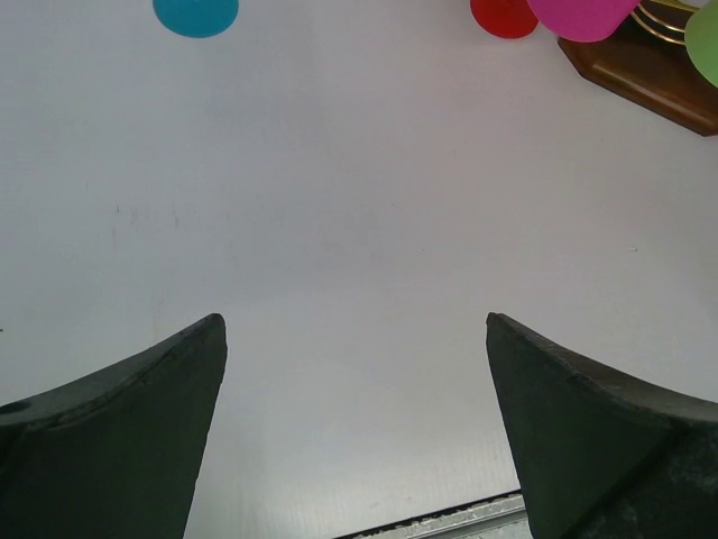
What lateral offset do the fingertips have to make up to be aligned with the thin blue disc, in millimetres? Digits only. Count right as positive. -153
Along the gripper's pointing direction, would the thin blue disc lie beyond a 180 mm advance? Yes
